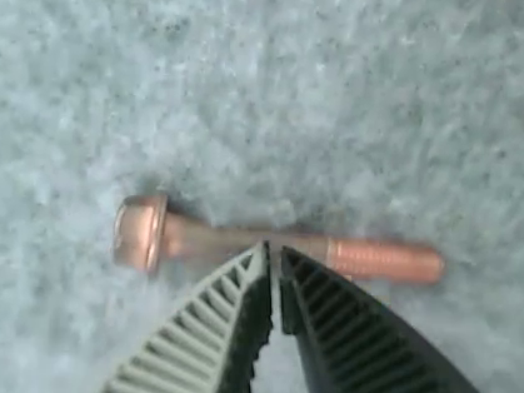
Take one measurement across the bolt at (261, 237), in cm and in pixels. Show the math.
Physical size ≈ 7.2 cm
Endpoints: (115, 232), (424, 244)
Apparent size = √((424 - 115)² + (244 - 232)²) = 309 px
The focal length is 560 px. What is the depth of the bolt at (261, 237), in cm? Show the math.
Distance from the camera = focal length × physical size / apparent size = 560 × 7.2 / 309 = 13.0 cm
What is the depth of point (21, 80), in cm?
12.3
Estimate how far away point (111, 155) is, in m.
0.127
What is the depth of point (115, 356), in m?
0.136
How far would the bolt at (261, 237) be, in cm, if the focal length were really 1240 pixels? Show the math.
Distance from the camera = focal length × physical size / apparent size = 1240 × 7.2 / 309 = 28.9 cm
